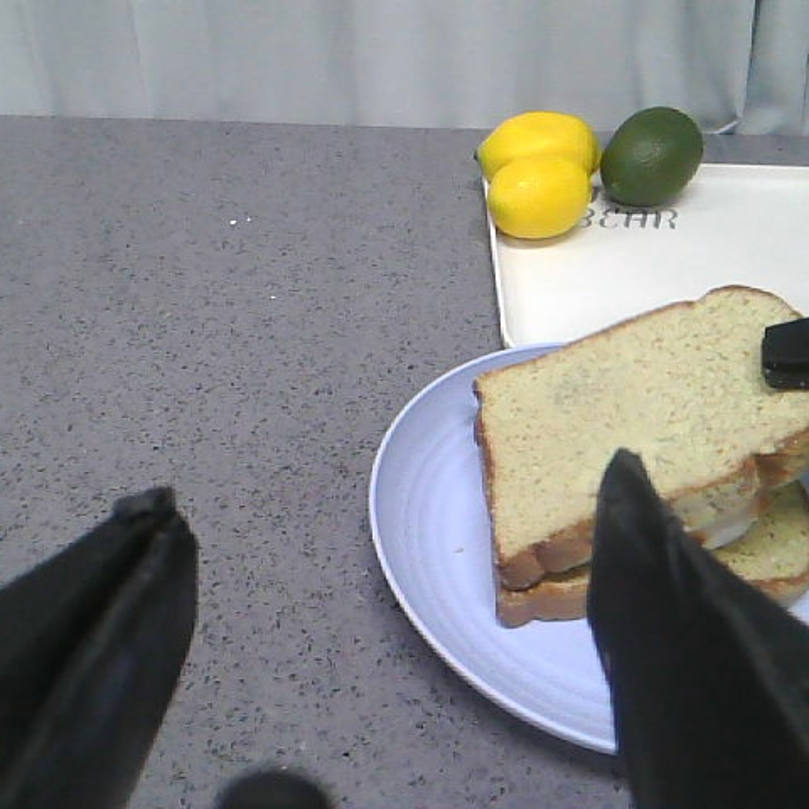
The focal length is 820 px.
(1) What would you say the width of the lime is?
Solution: Side to side, the width of the lime is about 6.5 cm.
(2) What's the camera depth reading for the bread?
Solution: The bread sits 34.0 cm from the camera.
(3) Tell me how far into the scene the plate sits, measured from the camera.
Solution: The plate appears at a camera distance of 38.2 cm.
